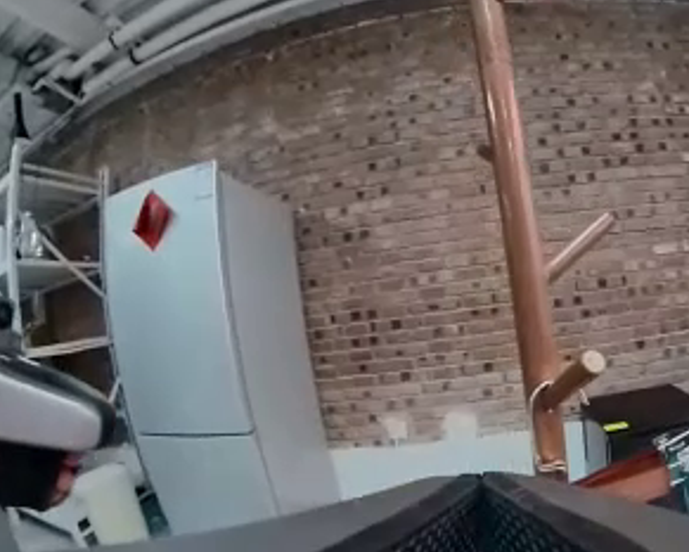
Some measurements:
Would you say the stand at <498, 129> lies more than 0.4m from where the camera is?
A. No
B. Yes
A
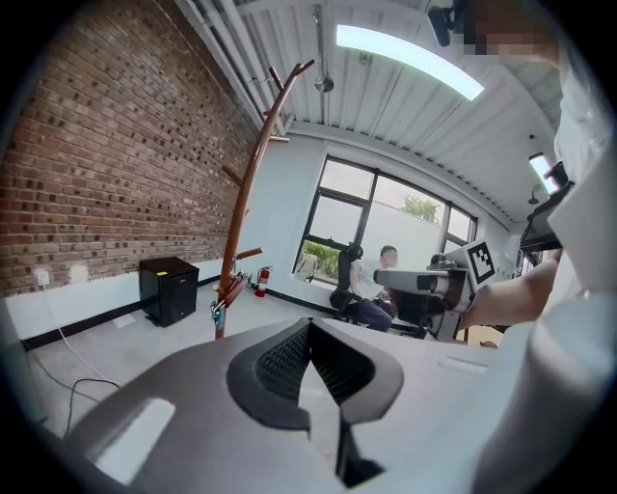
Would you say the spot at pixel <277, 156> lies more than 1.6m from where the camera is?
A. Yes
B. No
A
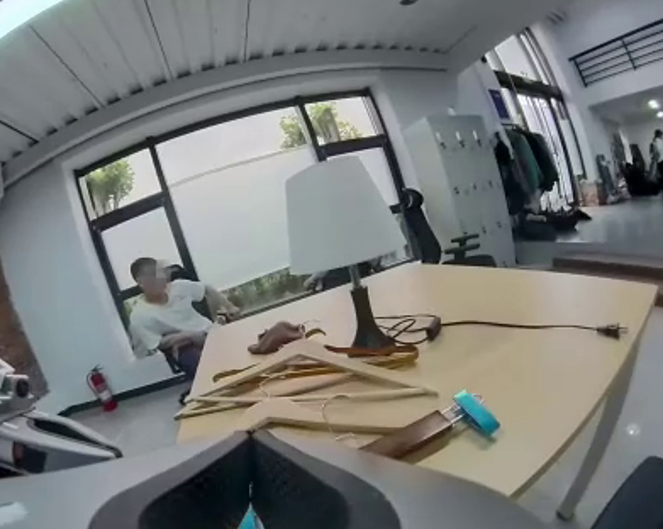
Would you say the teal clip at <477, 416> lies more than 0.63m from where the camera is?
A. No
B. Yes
A
